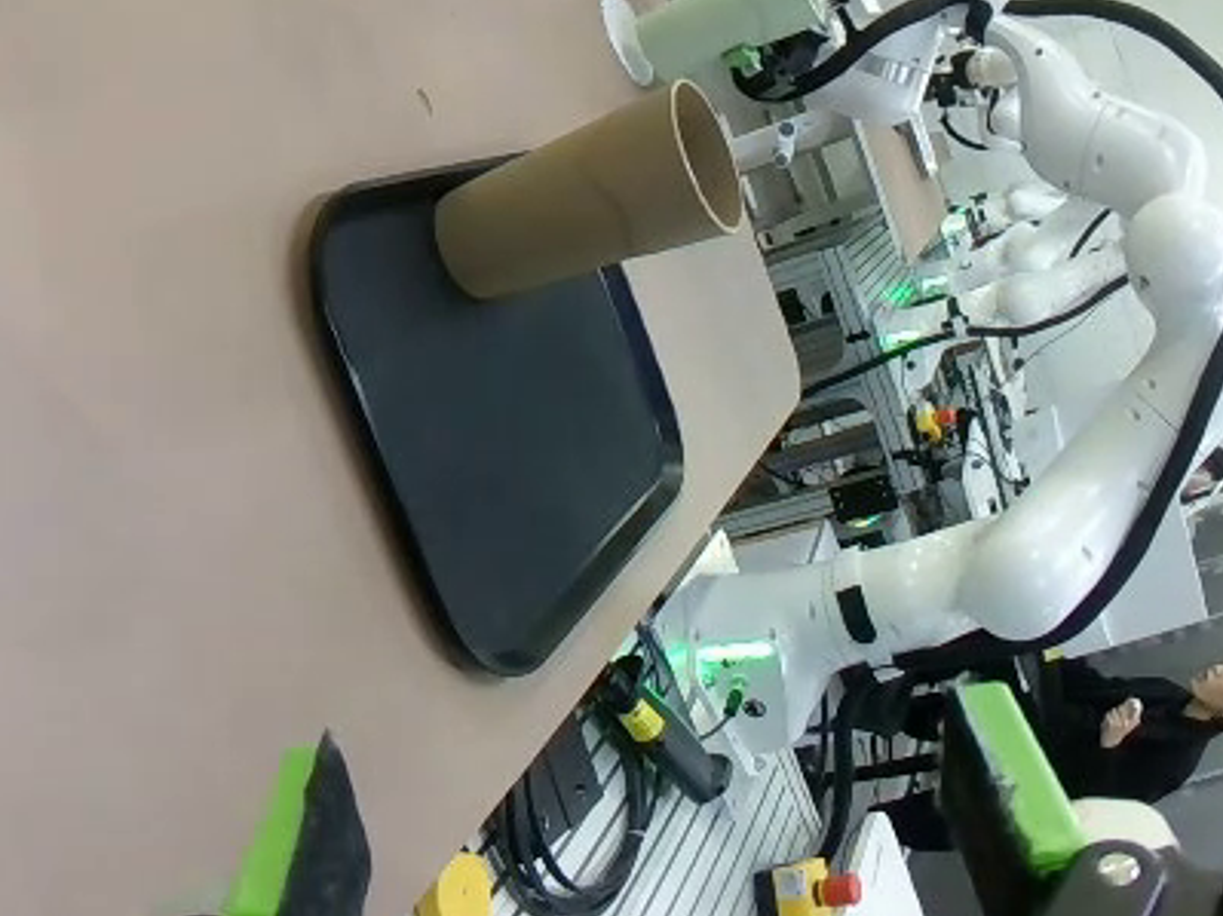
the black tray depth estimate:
0.641 m.
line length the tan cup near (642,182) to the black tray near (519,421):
0.173 m.
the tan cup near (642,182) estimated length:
0.171 m.
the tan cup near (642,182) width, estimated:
0.071 m.
